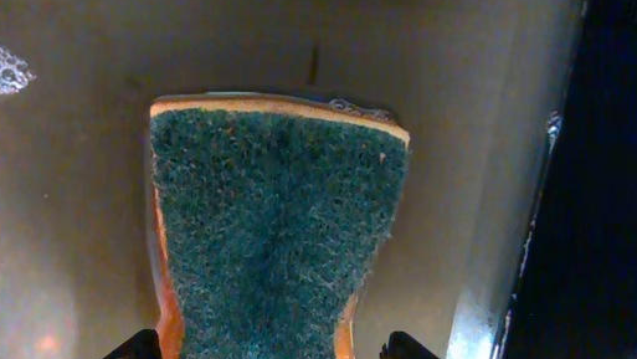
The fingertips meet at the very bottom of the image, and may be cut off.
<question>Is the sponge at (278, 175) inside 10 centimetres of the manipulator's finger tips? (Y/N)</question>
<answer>Y</answer>
